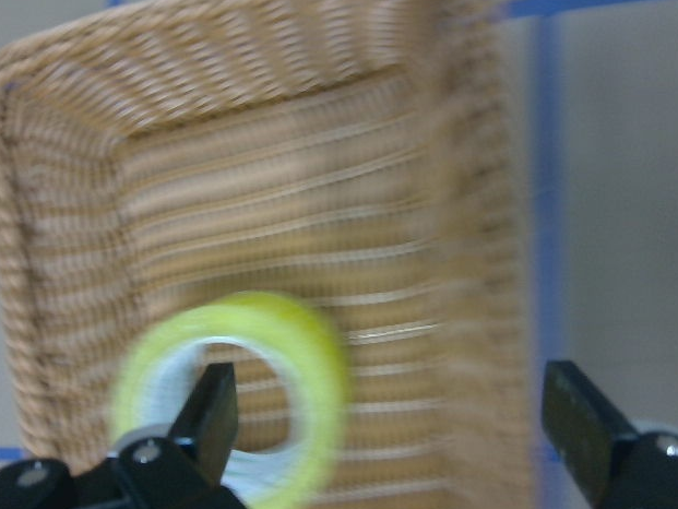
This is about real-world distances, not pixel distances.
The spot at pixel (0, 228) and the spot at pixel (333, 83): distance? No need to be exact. The segment joining the spot at pixel (0, 228) and the spot at pixel (333, 83) has a length of 19cm.
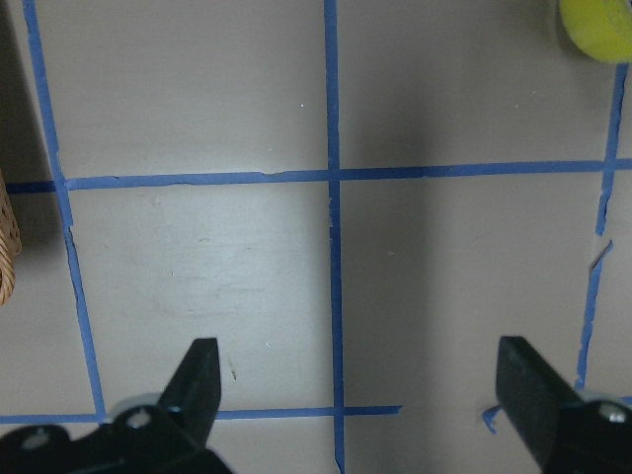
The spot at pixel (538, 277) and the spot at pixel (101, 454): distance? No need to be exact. The segment joining the spot at pixel (538, 277) and the spot at pixel (101, 454) has a length of 42cm.
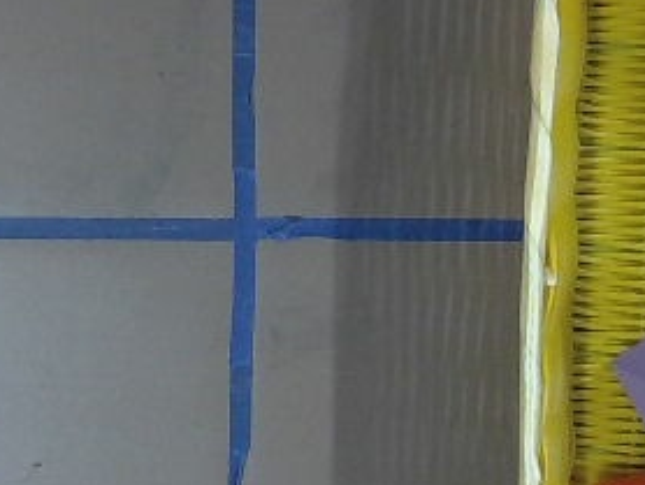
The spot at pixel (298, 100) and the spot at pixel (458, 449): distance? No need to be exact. The segment joining the spot at pixel (298, 100) and the spot at pixel (458, 449) has a length of 18cm.
